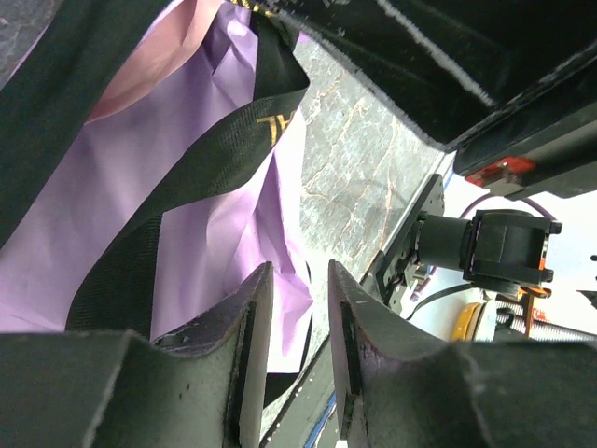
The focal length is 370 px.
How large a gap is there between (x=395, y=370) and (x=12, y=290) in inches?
6.01

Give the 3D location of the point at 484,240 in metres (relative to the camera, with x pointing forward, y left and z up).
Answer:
(0.382, -0.190, -0.015)

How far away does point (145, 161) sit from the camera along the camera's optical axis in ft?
0.55

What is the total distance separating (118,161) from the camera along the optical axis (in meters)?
0.16

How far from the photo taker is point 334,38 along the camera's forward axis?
0.325ft

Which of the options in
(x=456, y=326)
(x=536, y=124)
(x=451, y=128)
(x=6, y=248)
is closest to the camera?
(x=536, y=124)

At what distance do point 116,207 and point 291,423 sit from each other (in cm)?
23.7

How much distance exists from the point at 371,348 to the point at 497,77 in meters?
0.07

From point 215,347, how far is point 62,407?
31mm

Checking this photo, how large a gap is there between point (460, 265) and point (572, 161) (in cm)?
36.0

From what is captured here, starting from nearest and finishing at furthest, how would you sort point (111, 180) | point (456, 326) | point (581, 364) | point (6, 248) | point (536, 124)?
point (581, 364), point (536, 124), point (6, 248), point (111, 180), point (456, 326)

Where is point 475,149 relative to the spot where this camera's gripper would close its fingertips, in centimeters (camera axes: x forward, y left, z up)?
(-5.4, -4.7, 3.8)

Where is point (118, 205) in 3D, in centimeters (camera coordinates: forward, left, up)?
(16.3, 8.3, 0.9)

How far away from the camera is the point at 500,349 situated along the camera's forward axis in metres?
0.03

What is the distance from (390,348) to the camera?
0.07m

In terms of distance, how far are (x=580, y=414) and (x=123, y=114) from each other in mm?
173

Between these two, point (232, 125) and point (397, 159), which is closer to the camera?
point (232, 125)

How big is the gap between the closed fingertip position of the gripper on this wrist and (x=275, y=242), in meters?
0.02

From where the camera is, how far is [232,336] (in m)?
0.08

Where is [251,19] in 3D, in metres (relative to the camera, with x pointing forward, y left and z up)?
(0.111, 0.016, 0.063)

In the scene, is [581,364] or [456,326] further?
[456,326]

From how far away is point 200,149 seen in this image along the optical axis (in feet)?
0.32

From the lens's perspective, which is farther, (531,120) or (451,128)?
(451,128)

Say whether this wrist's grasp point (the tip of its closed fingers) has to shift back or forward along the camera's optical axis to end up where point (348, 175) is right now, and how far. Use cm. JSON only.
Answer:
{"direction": "forward", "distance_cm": 17.3}

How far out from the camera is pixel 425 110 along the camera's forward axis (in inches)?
3.96

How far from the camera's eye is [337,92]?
29.0cm

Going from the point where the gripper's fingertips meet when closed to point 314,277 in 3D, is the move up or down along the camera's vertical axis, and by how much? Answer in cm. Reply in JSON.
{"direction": "down", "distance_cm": 2.4}
